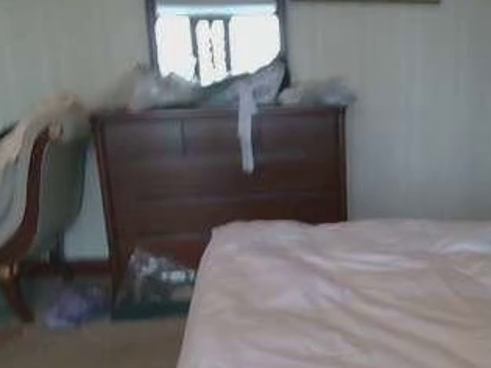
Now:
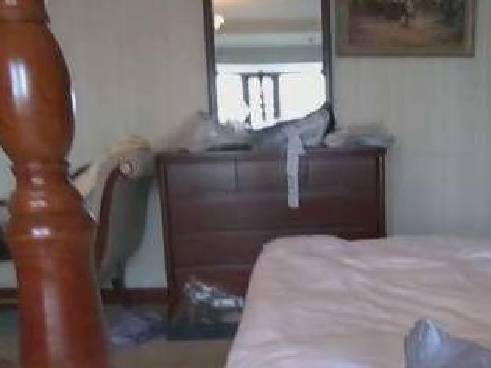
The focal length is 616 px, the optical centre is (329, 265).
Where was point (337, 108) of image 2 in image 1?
[292, 61]
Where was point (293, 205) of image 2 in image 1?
[247, 169]
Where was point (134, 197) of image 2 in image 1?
[69, 160]
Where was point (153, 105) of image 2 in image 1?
[87, 55]
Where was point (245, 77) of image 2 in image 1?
[192, 18]
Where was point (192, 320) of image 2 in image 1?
[138, 298]
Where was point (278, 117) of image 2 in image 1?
[228, 68]
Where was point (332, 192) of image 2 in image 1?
[289, 155]
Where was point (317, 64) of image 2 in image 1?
[270, 7]
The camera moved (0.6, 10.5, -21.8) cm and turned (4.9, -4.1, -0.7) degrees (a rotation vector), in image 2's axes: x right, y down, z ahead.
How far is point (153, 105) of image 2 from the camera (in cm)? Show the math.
Match in image 1: (87, 55)
Lens distortion: small
Corrected for the turn = (87, 55) rotated by (-4.9, 4.1, 0.7) degrees = (144, 114)
Shift in x = 144 − 153 = -9 px, too small to triangulate
Depth by eye ≈ 354.5 cm
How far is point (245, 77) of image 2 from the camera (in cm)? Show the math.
Match in image 1: (192, 18)
Lens distortion: small
Corrected for the turn = (192, 18) rotated by (-4.9, 4.1, 0.7) degrees = (244, 79)
Shift in y = 79 − 77 = 2 px, too small to triangulate
Depth by eye ≈ 350.1 cm
